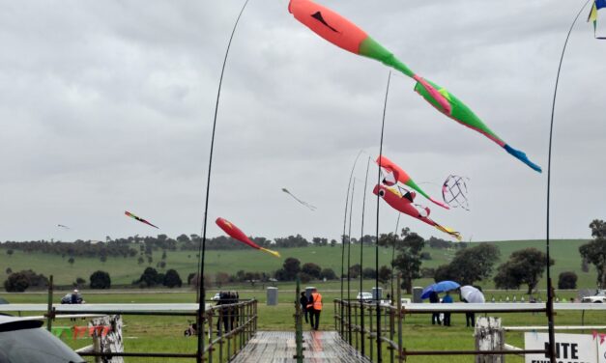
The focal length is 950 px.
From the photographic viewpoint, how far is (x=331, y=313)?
6047 centimetres

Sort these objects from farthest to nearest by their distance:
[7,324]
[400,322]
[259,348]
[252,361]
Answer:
[259,348]
[252,361]
[400,322]
[7,324]

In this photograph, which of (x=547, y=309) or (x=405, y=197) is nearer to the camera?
(x=547, y=309)

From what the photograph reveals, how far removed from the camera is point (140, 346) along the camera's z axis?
28812 mm

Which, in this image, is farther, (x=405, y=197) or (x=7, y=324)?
(x=405, y=197)

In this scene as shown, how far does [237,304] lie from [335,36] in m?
10.3

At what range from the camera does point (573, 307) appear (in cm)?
3077

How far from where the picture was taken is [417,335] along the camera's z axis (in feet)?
111

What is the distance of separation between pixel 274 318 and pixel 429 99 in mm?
38467

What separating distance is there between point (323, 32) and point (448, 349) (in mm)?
16347

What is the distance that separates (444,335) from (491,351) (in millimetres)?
21866

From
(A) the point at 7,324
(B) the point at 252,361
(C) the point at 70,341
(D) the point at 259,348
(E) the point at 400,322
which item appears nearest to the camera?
(A) the point at 7,324

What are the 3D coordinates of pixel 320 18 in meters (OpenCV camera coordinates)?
(0.22, -2.08, 12.14)

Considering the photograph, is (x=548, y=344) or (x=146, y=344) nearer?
(x=548, y=344)

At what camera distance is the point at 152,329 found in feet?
133

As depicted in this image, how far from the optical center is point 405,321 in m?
46.4

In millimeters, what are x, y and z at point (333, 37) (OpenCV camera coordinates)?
(395, -1845, 12148)

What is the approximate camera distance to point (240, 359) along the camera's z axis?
21250 millimetres

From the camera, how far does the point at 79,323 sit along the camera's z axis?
43.8 metres

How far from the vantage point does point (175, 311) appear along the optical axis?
566 inches

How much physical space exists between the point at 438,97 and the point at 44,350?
23.8 feet

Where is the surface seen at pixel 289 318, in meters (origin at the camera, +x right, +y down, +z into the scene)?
(-0.72, 7.31, 50.81)

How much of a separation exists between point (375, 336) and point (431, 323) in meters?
26.3
